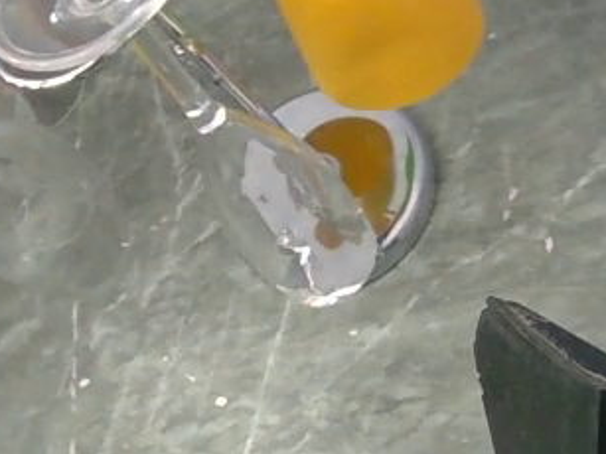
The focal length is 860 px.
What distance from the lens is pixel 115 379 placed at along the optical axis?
592 millimetres

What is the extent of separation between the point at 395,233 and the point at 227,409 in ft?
0.511

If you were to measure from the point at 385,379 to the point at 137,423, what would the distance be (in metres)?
0.175

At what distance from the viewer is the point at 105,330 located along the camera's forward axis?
2.006 feet

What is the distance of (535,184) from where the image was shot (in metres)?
0.528

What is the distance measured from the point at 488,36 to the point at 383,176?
12.5 cm

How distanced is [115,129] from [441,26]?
387 millimetres

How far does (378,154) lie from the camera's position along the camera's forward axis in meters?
0.552

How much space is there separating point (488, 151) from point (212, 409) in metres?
0.242

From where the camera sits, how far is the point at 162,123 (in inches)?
26.05

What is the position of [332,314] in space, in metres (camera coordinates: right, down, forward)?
(0.018, 0.056, 0.547)

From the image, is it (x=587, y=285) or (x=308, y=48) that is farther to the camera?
(x=587, y=285)

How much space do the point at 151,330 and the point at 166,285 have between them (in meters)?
0.034

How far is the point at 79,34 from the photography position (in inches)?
9.28

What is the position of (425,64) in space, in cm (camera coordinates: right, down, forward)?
(5.0, -6.8, 36.0)

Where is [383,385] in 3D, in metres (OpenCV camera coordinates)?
(0.048, 0.095, 0.518)

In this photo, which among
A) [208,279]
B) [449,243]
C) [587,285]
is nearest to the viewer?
[587,285]

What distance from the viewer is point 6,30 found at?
0.791 ft

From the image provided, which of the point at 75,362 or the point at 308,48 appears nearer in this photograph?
the point at 308,48

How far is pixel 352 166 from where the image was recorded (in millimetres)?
556

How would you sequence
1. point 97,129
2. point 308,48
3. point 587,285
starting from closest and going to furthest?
point 308,48 < point 587,285 < point 97,129

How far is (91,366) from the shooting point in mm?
604

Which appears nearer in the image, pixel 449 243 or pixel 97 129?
pixel 449 243
